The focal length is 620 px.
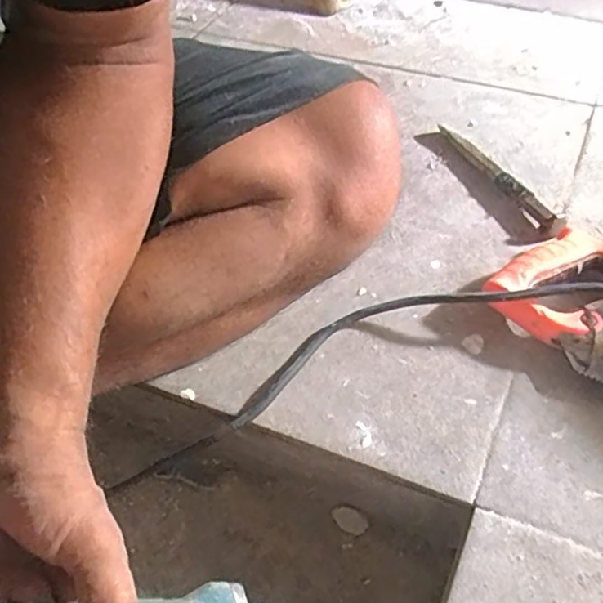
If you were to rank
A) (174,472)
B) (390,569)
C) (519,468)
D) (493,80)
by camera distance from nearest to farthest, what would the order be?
(519,468) < (390,569) < (174,472) < (493,80)

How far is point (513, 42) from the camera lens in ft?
2.595

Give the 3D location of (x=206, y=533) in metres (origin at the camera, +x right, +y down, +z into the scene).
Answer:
(-0.075, 0.184, 0.485)

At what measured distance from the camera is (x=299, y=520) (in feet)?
1.588

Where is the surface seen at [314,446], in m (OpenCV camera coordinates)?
(0.009, 0.102, 0.426)

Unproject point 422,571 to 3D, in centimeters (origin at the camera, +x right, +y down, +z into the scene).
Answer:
(9.1, 20.3, 44.9)

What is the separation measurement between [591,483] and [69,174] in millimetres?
369

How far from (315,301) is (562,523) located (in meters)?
0.249

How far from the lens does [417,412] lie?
0.435 meters

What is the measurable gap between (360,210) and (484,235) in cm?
17.5

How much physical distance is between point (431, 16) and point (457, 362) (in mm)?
579

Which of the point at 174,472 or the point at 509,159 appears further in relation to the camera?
the point at 509,159

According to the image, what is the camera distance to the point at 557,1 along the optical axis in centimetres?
82.4

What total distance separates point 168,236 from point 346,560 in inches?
10.67

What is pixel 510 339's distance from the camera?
18.63 inches

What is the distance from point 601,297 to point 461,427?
0.474 feet

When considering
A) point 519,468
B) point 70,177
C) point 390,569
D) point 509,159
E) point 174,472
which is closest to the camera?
point 70,177

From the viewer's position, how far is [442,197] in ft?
1.949

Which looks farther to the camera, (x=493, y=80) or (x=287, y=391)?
(x=493, y=80)

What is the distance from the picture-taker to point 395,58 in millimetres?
784

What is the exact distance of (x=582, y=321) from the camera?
0.444 m

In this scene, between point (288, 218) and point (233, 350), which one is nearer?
point (288, 218)

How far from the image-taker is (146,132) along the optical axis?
374 millimetres
